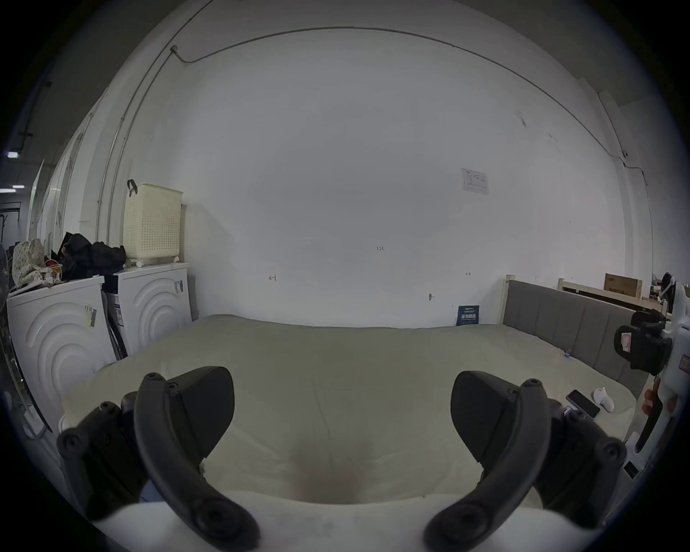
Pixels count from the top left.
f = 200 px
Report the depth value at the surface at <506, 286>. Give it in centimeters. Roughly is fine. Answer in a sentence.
The surface at <506, 286> is at a depth of 114 centimeters.
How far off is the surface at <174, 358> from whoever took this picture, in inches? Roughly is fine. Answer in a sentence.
The camera is separated from the surface at <174, 358> by 23 inches.
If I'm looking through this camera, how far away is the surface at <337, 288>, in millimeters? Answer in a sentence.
The z-distance from the camera to the surface at <337, 288> is 1196 millimeters.
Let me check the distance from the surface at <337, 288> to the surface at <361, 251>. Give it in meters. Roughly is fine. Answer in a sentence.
Between the surface at <337, 288> and the surface at <361, 251>, the distance is 0.26 meters.
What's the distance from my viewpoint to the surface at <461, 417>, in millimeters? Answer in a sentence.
The surface at <461, 417> lies at roughly 69 millimeters from the camera.
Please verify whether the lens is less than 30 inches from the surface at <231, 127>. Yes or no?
no
